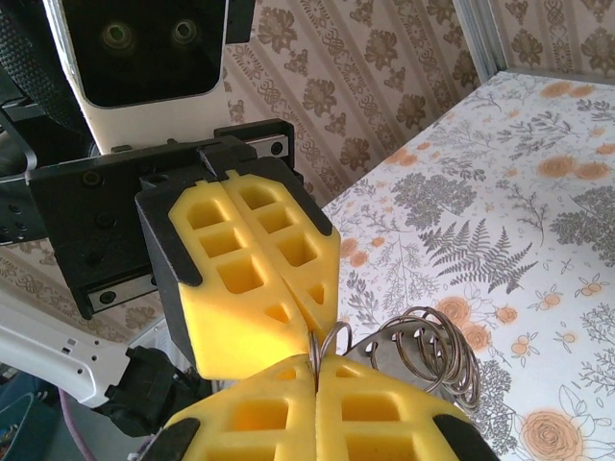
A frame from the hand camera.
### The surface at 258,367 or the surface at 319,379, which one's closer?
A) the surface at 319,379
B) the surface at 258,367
A

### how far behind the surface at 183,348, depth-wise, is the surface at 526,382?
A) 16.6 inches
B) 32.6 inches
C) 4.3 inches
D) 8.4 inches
D

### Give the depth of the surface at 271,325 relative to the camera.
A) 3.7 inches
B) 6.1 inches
A

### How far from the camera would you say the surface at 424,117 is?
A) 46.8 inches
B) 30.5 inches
B

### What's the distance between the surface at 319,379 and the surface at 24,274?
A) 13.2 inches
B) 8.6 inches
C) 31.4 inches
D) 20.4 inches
C

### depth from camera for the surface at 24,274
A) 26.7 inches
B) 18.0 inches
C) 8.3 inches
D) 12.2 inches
A

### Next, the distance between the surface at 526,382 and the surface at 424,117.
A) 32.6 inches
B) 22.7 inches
B

